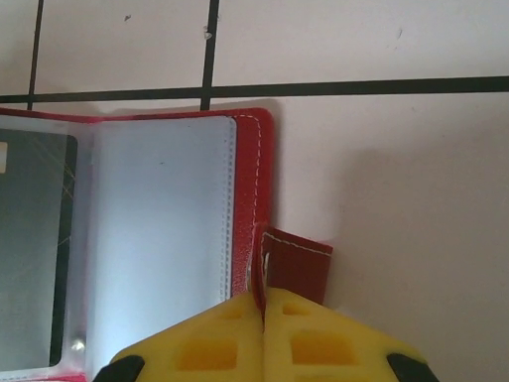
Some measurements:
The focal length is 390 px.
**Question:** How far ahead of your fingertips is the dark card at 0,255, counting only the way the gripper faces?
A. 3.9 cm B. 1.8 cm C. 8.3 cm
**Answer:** A

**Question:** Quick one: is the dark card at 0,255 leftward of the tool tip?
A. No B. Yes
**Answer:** B

